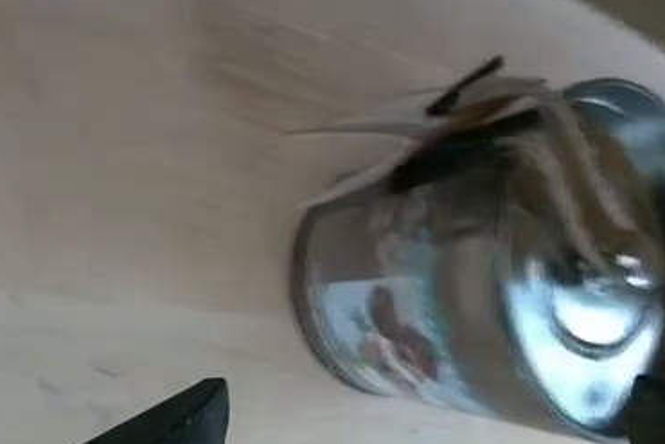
lateral and vertical TCP move to the squat silvery metal cylinder holder at <511, 259> (cm; count right and down as positive) = (1.6, -2.5)
camera depth of the squat silvery metal cylinder holder at <511, 259> (cm) = 10.6
